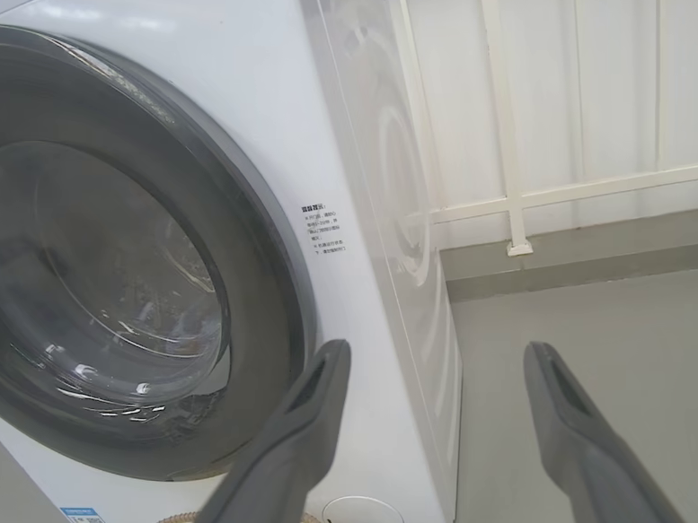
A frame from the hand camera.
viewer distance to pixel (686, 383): 69 centimetres.
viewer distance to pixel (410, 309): 51 centimetres.
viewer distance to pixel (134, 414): 55 centimetres.
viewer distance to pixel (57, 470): 65 centimetres.
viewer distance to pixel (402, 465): 50 centimetres.
